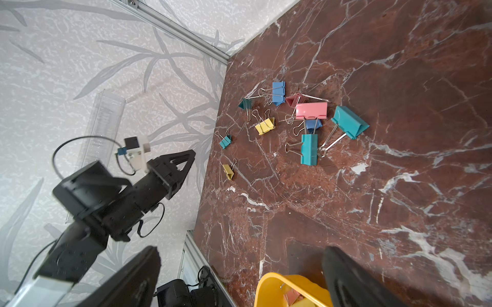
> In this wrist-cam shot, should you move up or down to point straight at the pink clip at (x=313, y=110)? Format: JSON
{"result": "up"}
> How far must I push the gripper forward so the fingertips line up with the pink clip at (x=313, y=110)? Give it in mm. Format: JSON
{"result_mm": 243}
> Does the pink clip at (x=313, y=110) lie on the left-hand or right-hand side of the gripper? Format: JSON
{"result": "right"}
